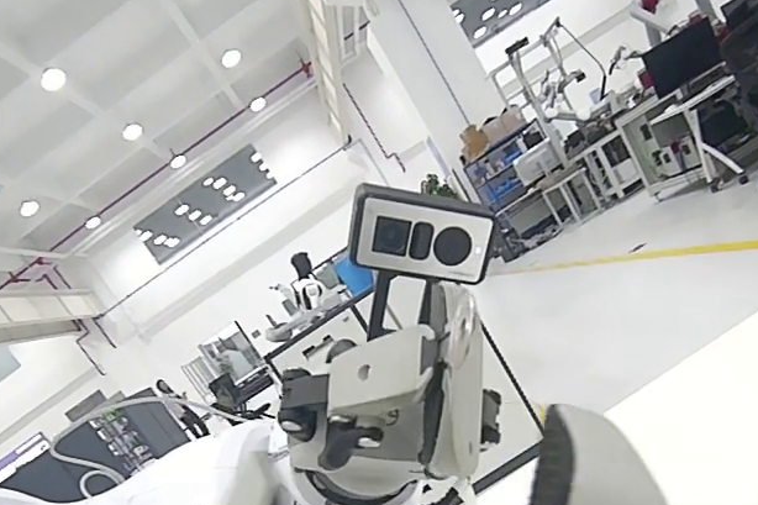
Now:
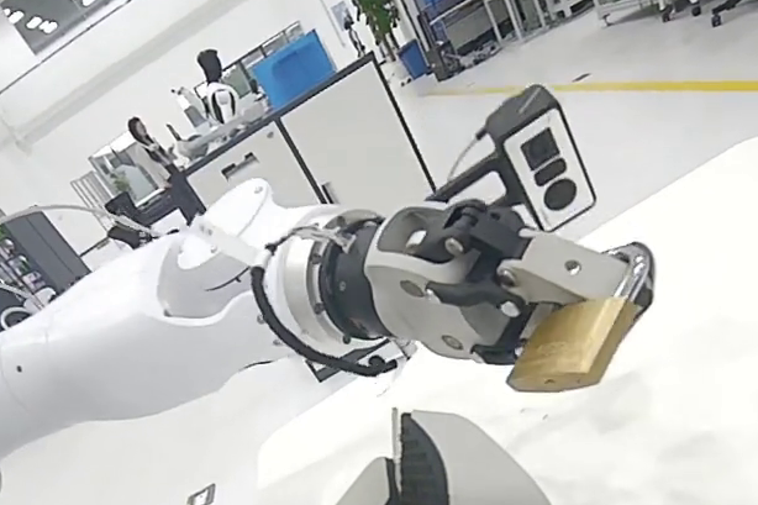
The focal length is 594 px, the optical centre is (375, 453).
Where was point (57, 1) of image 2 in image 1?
[180, 222]
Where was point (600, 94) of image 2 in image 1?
[659, 261]
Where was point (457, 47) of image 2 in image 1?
[521, 233]
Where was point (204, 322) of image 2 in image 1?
moved
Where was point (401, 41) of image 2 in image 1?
hidden
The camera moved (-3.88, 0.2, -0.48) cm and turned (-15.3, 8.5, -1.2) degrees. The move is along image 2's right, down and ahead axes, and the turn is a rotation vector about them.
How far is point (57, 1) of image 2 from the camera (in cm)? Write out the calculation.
In image 1: (180, 222)
Lens distortion: too large to triangulate
Depth by eye ≈ 487.0 cm
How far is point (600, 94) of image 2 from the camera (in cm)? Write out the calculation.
In image 1: (659, 261)
Lens distortion: small
With the camera's turn undone = (659, 261) rotated by (15.3, -8.5, 1.2) degrees = (591, 89)
Parallax in x = 591 - 600 = -9 px, too small to triangulate
Depth by eye ≈ 340.6 cm
